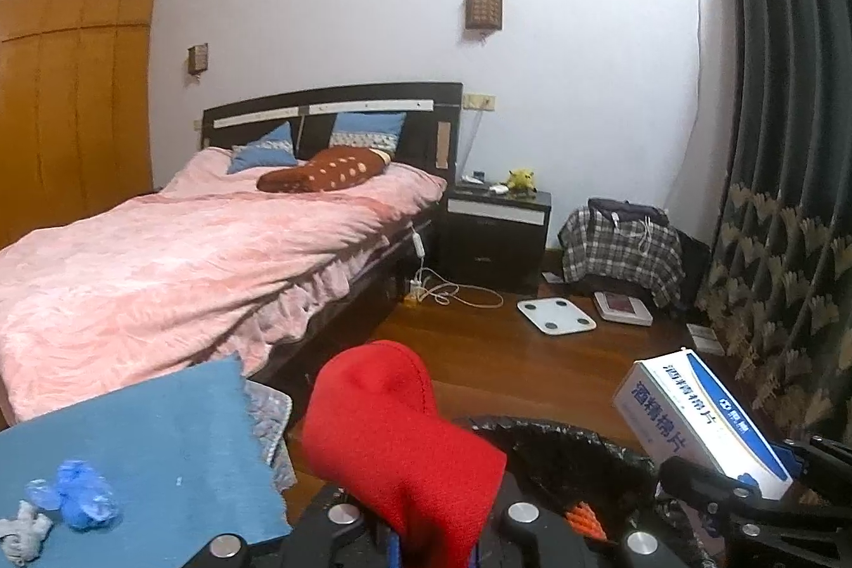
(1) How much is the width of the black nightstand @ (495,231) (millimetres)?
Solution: Looks like 523 millimetres.
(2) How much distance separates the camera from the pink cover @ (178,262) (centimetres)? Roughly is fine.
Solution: I'd say 74 centimetres.
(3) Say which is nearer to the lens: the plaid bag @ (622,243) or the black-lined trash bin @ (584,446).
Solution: I'd say the black-lined trash bin.
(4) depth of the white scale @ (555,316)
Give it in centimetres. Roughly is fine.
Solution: Approximately 166 centimetres.
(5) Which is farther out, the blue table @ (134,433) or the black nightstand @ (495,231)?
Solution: The more distant is the black nightstand.
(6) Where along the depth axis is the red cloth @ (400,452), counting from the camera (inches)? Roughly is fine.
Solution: That's 3 inches.
